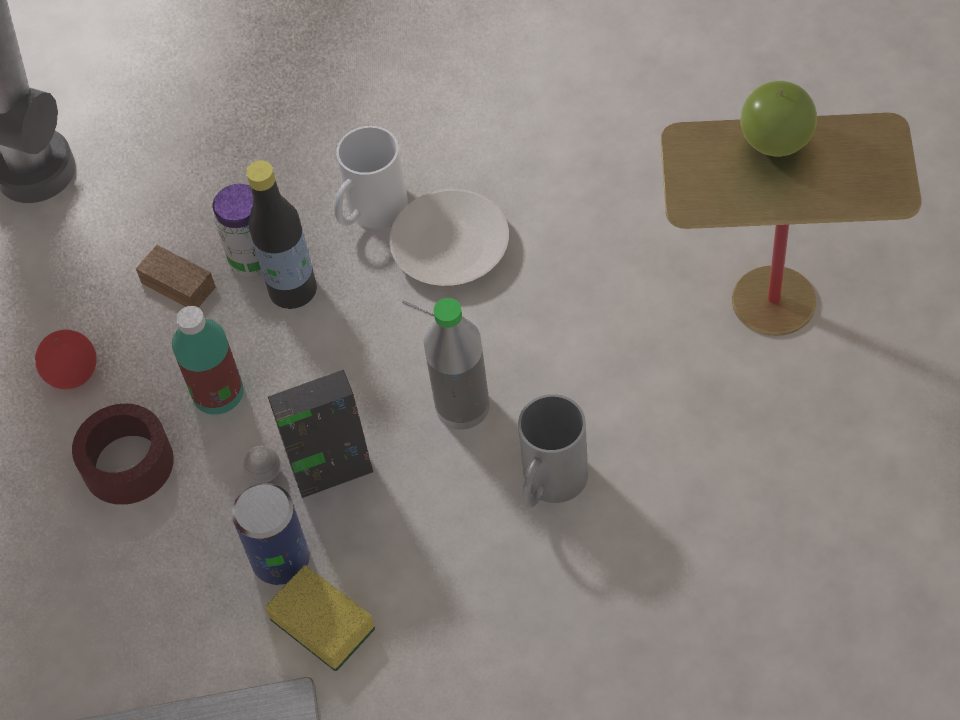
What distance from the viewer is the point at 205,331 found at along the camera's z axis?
2017mm

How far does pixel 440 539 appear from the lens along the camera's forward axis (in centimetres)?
201.1

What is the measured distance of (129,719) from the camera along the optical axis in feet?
6.264

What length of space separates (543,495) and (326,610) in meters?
0.275

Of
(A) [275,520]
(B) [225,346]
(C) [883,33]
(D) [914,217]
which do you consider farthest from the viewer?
(C) [883,33]

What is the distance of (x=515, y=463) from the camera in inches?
80.94

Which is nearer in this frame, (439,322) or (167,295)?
(439,322)

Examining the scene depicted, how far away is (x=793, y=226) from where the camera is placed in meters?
2.206

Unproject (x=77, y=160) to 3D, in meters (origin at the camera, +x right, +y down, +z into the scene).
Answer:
(-0.525, -0.260, 2.348)

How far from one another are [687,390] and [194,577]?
602mm

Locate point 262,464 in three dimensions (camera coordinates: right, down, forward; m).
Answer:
(-0.246, 0.118, 2.034)

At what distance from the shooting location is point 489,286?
219.2cm

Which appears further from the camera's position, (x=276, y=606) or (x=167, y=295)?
(x=167, y=295)

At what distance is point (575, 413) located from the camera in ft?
6.473

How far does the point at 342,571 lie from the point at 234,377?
0.269 m

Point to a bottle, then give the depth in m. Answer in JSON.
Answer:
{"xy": [206, 362], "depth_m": 2.029}

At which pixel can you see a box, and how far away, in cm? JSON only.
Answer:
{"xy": [321, 433], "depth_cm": 195.8}

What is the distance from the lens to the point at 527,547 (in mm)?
1997

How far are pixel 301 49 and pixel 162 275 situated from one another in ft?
1.361
